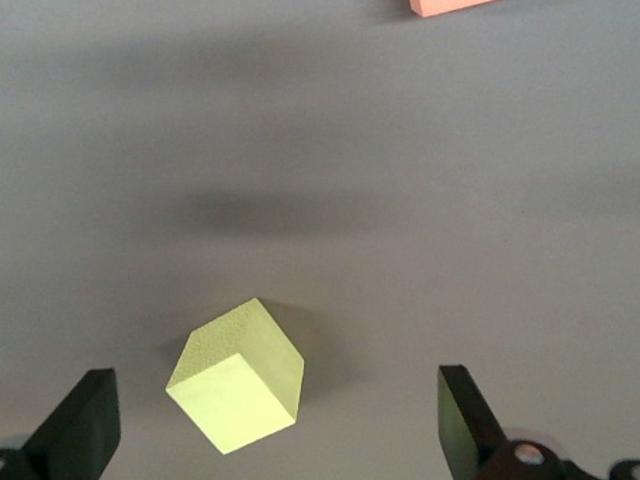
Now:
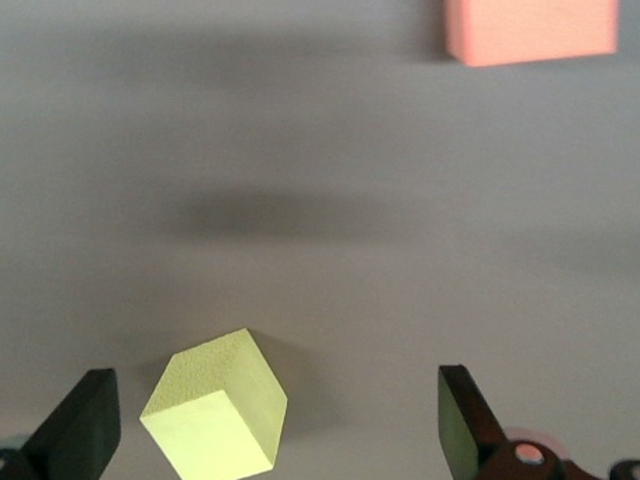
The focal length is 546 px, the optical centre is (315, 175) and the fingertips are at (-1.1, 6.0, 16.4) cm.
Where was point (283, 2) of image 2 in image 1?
out of view
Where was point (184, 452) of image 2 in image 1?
[211, 417]
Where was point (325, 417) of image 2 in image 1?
[342, 373]
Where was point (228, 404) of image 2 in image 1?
[246, 367]
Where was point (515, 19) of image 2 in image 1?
out of view
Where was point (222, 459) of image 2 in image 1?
[247, 419]
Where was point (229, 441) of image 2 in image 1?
[251, 401]
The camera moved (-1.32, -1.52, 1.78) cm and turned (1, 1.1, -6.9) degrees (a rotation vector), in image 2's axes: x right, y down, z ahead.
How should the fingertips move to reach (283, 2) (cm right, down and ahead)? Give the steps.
In image 1: out of view, so can't triangulate
Estimated depth: about 29.2 cm
Right of the camera = (x - centre x) * depth / focal length = (283 - 315) * 29.2 / 546 = -1.7 cm
Down from the camera = (y - centre y) * depth / focal length = (2 - 175) * 29.2 / 546 = -9.3 cm
From the fingertips = (right, down, depth) - fingertips = (-1.7, -9.3, 29.2) - (-1.1, 6.0, 16.4) = (-0.6, -15.3, 12.8) cm
Between the fingers? no
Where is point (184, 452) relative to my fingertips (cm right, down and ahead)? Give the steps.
In image 1: (211, 417)
Lens distortion: small
Without the rotation = (211, 417) rotated by (-1, -1.1, 6.9) degrees = (170, 414)
Disparity in y = 414 - 452 = -38 px
Pixels from centre = 414 - 175 = 239 px
Depth = (focal length * move down - pixels from centre * move ahead) / disparity = (546 * (-1.52) - 239 * 1.78) / (-38) = (-829.92 - 425.42) / (-38) = -1255.34 / (-38) = 33.0 cm
Right of the camera: about -8.0 cm
Down from the camera: about 16.9 cm
From the fingertips = (right, down, depth) - fingertips = (-8.0, 16.9, 33.0) - (-1.1, 6.0, 16.4) = (-6.9, 10.9, 16.6) cm
Between the fingers? no
